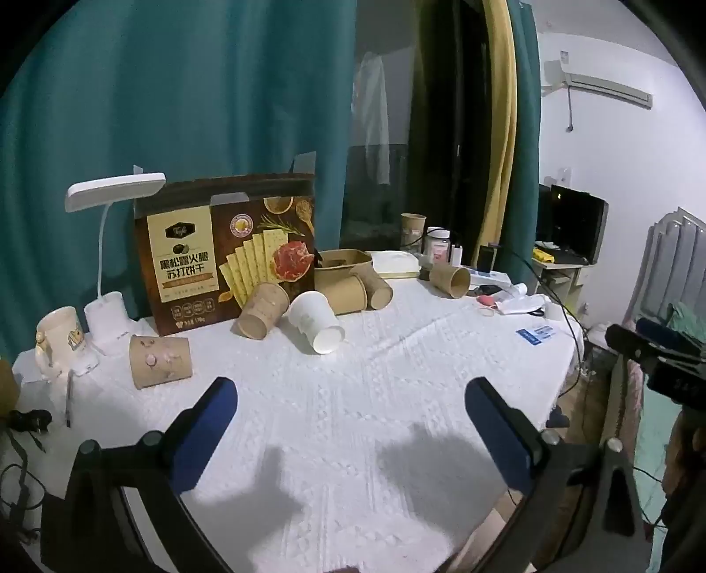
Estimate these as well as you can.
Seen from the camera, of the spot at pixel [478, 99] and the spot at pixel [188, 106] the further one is the spot at pixel [478, 99].
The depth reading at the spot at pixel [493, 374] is 363 millimeters.
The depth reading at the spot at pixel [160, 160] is 369 millimeters.
